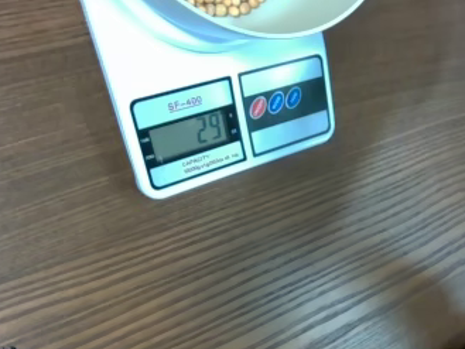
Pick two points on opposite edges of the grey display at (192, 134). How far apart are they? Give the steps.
Actual span ≈ 4.9 cm
Endpoints: (153, 146), (225, 125)
Span in the image = sqrt((225 - 153)^2 + (146 - 125)^2) = 75 px
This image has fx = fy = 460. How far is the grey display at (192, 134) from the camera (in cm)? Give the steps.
Distance = focal length * actual span / span in the image = 460 * 4.9 / 75 = 30.1 cm
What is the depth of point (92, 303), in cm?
28.8
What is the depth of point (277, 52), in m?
0.300
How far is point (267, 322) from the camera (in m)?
0.350
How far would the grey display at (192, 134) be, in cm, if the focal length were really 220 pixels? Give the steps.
Distance = focal length * actual span / span in the image = 220 * 4.9 / 75 = 14.4 cm
